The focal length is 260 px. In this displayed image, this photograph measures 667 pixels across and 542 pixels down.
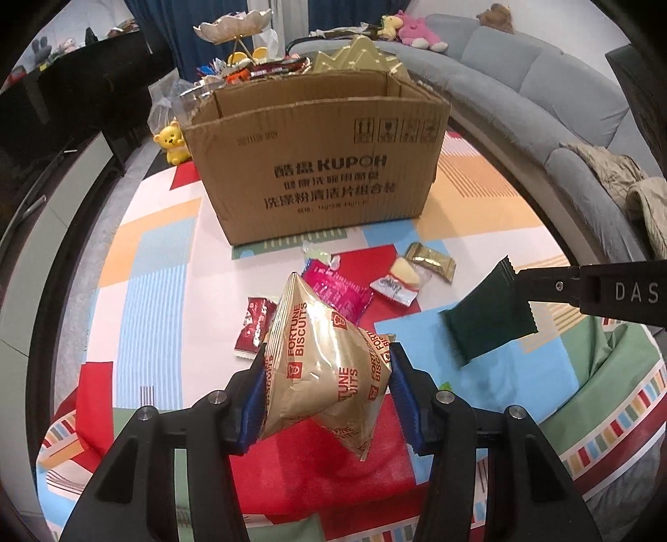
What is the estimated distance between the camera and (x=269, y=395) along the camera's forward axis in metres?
0.086

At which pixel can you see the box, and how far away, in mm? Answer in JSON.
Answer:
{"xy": [317, 167], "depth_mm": 207}

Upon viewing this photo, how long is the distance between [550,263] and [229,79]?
0.671 metres

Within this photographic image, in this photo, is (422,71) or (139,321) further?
(422,71)

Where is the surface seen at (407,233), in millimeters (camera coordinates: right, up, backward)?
(91, 59, -288)

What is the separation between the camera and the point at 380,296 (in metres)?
0.247

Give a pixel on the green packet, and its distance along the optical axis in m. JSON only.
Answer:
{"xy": [488, 321], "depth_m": 0.158}

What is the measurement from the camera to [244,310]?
243 millimetres

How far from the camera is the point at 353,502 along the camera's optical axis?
0.151 meters

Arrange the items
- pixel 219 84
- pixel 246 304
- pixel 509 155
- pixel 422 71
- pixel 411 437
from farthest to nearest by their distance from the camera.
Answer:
pixel 422 71
pixel 509 155
pixel 219 84
pixel 246 304
pixel 411 437

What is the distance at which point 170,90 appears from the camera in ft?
1.219

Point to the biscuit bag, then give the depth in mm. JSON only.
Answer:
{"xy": [325, 363], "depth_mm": 83}

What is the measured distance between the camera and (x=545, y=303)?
23.5cm

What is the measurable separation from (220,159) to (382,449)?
27.0 centimetres

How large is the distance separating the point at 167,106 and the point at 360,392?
0.601 meters

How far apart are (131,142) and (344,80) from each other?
217.4 cm

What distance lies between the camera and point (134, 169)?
1.225m

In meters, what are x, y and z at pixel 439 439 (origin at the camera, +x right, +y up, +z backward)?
(0.032, -0.046, -0.061)

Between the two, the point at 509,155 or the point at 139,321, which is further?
the point at 509,155

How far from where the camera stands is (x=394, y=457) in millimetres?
170
